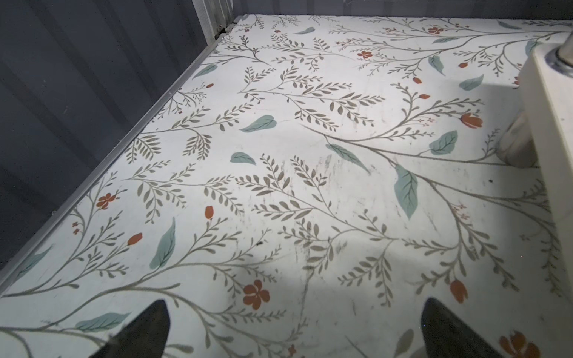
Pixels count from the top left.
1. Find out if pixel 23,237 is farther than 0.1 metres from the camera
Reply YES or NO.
YES.
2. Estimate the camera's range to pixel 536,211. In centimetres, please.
14.9 centimetres.
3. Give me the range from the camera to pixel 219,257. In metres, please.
0.160 metres.
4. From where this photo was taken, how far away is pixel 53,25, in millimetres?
233 millimetres.
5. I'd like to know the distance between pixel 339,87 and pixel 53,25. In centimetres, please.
26.8 centimetres.
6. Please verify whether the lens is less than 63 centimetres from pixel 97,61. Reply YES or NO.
YES.
